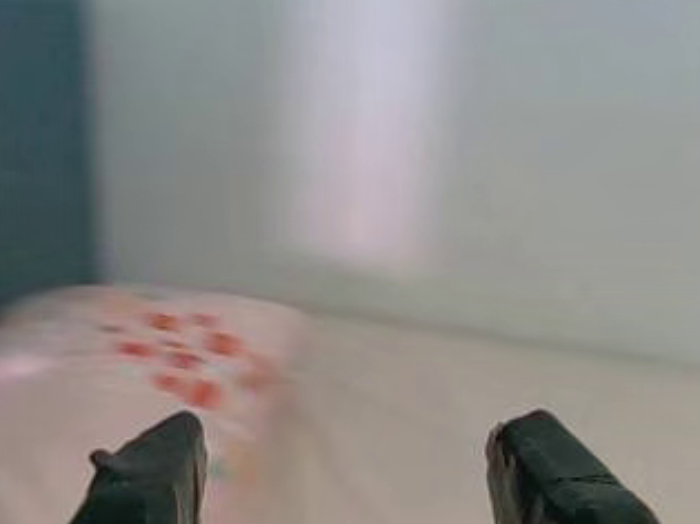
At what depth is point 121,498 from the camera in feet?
0.259

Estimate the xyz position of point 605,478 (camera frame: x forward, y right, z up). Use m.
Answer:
(0.089, 0.024, -0.021)

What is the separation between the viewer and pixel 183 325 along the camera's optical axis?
86.5cm

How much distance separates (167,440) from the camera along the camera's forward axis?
0.097 m

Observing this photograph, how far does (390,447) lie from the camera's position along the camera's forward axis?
923 mm

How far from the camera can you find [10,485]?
1.902ft

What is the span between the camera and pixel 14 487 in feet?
1.893

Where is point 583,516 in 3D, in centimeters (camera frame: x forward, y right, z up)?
(8.2, 2.1, -2.3)

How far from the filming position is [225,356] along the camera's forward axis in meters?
0.844

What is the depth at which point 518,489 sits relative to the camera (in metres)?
0.095

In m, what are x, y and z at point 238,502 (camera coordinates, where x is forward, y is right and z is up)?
(0.726, -0.091, -0.197)

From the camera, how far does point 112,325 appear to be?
84.1 centimetres

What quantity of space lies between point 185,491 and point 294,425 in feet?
2.879
